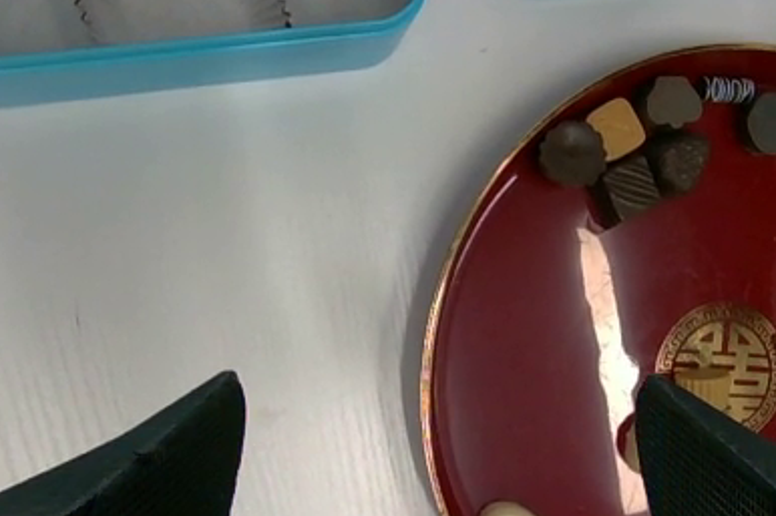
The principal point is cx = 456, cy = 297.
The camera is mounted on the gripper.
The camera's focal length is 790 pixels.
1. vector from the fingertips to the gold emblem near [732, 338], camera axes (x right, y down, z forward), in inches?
(5.3, 0.1, 9.0)
